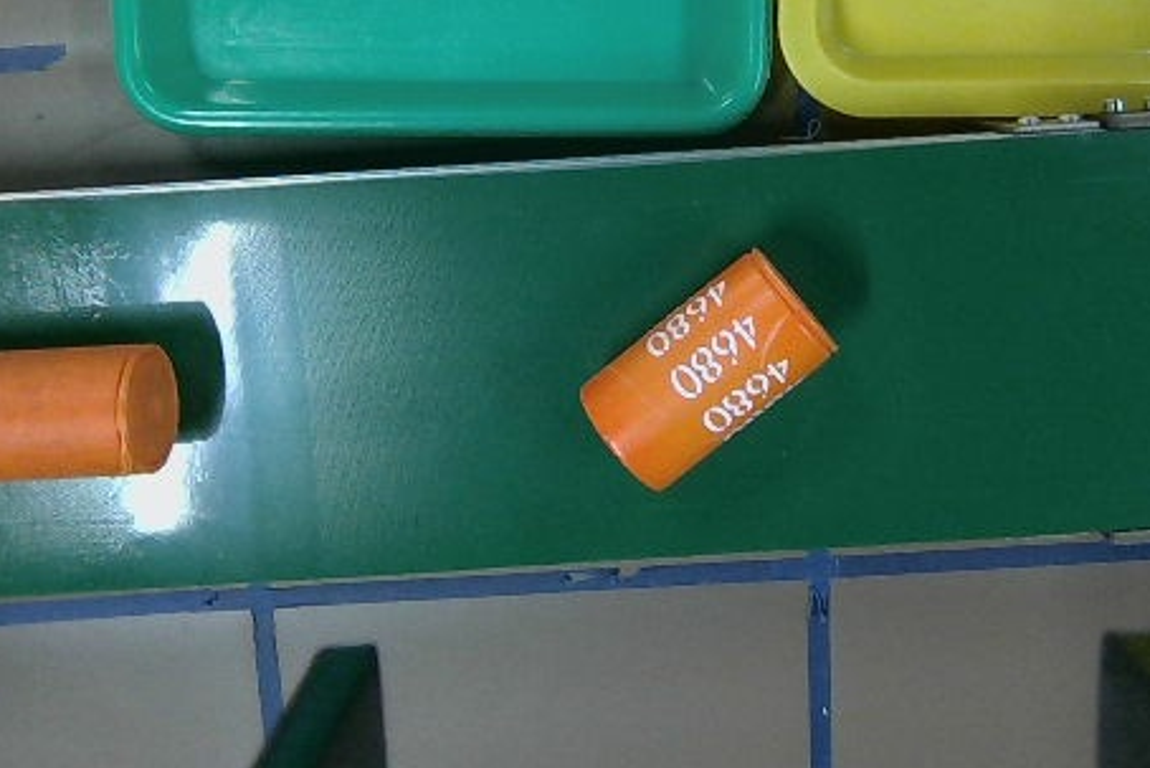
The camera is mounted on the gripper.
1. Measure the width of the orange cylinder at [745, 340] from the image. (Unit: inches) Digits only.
1.8
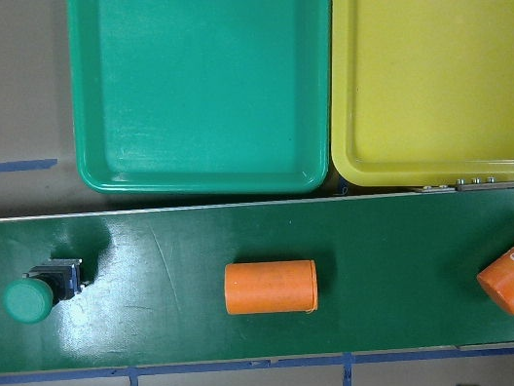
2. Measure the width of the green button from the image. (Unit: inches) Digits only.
1.5
